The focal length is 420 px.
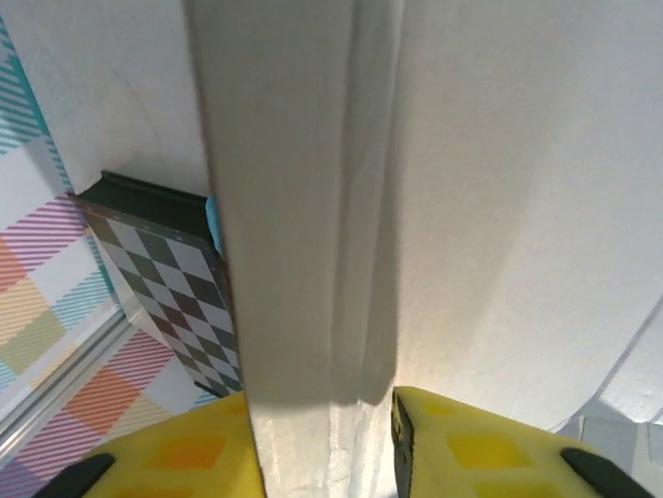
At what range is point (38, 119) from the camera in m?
0.441

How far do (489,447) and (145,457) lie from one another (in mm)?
55

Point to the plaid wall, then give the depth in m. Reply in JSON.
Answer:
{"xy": [38, 312], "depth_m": 0.592}

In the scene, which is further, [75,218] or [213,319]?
[75,218]

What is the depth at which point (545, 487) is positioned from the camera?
0.057 metres

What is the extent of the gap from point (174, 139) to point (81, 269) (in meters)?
0.409

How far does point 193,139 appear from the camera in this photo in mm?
316

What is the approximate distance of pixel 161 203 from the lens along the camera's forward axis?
0.364m

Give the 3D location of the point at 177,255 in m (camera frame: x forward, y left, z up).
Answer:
(0.365, 0.134, -0.006)

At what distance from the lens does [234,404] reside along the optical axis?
80 millimetres

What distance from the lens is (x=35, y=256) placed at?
1.762ft

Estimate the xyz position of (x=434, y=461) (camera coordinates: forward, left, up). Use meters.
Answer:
(0.062, -0.015, -0.031)

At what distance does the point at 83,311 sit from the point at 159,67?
0.544m

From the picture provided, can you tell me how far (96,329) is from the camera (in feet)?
2.456

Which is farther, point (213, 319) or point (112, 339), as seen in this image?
point (112, 339)

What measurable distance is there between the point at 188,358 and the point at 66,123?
0.320m

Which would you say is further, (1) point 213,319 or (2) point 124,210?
(1) point 213,319

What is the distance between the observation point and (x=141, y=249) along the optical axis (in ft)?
1.294
